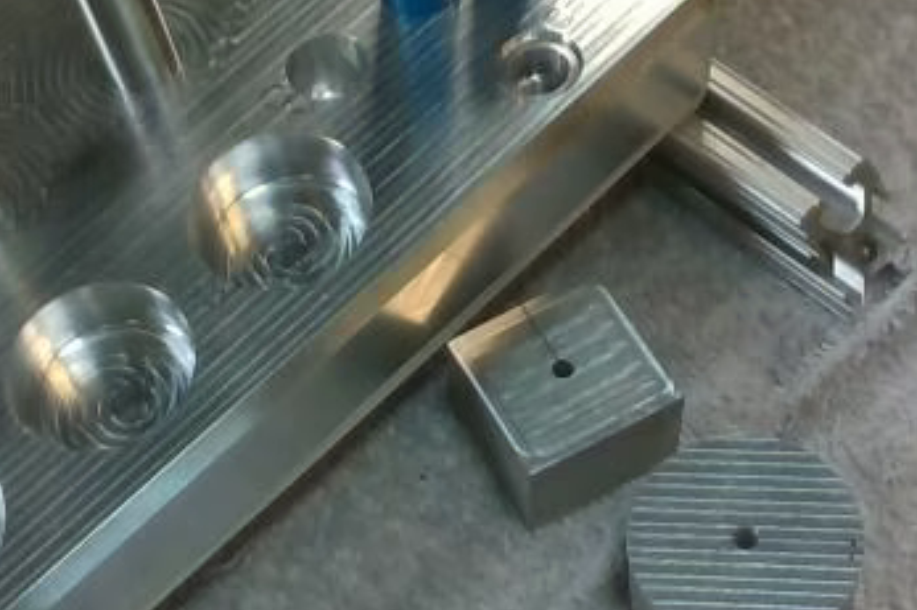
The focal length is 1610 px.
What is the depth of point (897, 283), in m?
0.388
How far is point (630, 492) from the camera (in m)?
0.374
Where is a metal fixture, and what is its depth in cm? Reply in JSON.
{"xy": [453, 135], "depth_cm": 35.4}
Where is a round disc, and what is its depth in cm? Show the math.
Position in the image: (743, 558)
Edges: (624, 565), (862, 565)
Size in pixels = 862 - 624 = 238 px
Physical size: about 4.9 cm
Depth = focal length * physical size / size in pixels = 1610 * 4.9 / 238 = 33.1 cm
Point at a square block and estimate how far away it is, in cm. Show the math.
Position in the image: (564, 407)
Edges: (515, 307), (619, 488)
Size in pixels = sqrt((619 - 515)^2 + (488 - 307)^2) = 209 px
Physical size: about 4.8 cm
Depth = focal length * physical size / size in pixels = 1610 * 4.8 / 209 = 37.0 cm
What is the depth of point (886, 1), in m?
0.427
